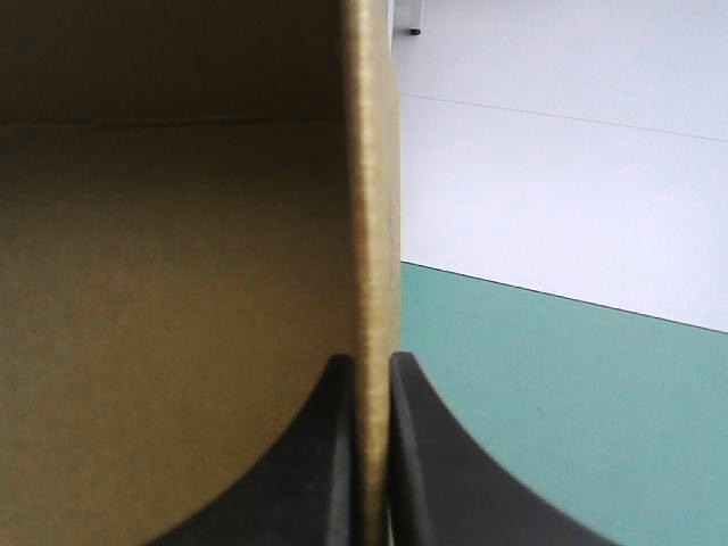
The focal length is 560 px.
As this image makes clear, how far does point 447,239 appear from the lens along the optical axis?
2.228ft

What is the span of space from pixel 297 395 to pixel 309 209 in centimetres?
6.2

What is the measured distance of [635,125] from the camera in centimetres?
85.8

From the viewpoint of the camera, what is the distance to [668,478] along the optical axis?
47.9cm

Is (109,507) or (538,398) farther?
(538,398)

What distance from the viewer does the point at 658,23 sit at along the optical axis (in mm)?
1101

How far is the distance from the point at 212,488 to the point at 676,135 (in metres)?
0.865

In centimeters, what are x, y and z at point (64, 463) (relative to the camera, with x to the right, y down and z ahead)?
(-10.4, 7.5, 19.7)

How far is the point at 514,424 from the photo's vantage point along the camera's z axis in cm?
51.0

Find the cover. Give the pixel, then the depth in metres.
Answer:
(228, 284), 0.193 metres

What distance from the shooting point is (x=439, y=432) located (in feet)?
0.284

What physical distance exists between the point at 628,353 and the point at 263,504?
0.573 meters

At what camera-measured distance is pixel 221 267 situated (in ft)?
0.636

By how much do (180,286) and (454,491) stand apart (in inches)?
5.78

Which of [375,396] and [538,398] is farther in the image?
[538,398]

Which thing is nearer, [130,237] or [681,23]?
[130,237]

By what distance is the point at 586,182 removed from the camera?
0.760 m

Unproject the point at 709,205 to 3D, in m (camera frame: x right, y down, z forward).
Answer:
(0.441, -0.053, 0.724)
